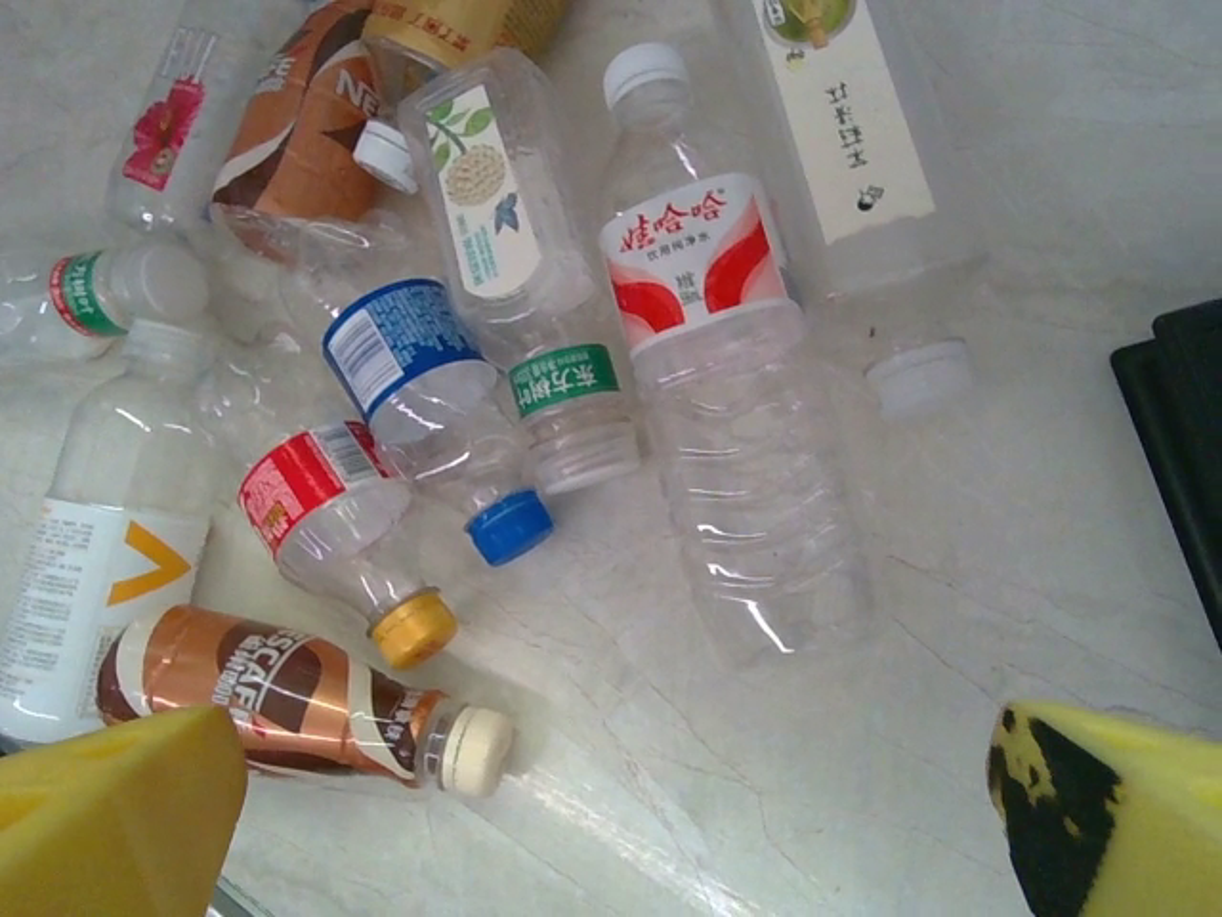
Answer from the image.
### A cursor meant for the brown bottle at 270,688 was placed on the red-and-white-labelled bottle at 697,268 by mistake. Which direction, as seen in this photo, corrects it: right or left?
left

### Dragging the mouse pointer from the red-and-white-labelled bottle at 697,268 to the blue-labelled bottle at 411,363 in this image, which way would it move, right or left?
left

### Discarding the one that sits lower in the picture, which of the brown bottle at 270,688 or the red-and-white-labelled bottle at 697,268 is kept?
the red-and-white-labelled bottle

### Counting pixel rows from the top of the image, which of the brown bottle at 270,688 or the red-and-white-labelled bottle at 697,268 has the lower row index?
the red-and-white-labelled bottle

